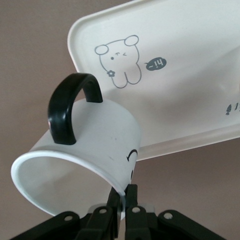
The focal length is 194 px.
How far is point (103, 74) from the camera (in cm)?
26.9
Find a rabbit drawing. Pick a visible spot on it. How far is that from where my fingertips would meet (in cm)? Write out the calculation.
Where the fingertips would meet: at (125, 195), depth ≈ 16.4 cm
Rabbit drawing: at (119, 62), depth ≈ 26.3 cm
Forward = object depth - fingertip depth = 26.3 - 16.4 = 9.9 cm
Right of the fingertips ≈ -1.3 cm
Down from the fingertips ≈ -14.3 cm
Distance = √(forward² + right² + down²) = √(9.9² + (-1.3)² + (-14.3)²) = 17.4 cm
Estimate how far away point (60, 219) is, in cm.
10.7
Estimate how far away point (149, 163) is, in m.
0.34
